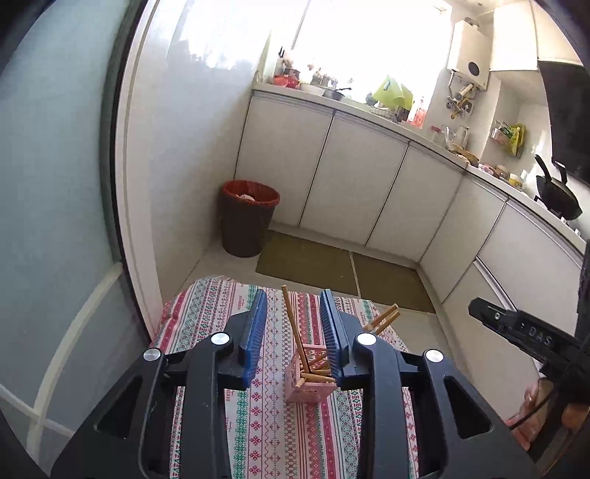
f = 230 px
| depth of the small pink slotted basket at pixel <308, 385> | 11 inches |
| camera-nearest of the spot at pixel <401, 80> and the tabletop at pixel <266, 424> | The tabletop at pixel <266, 424> |
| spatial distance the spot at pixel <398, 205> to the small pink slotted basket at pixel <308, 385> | 43 inches |
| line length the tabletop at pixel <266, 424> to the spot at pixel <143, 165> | 17 inches |
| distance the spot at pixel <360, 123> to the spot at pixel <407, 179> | 15 inches |
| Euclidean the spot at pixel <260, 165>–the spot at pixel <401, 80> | 51 inches |
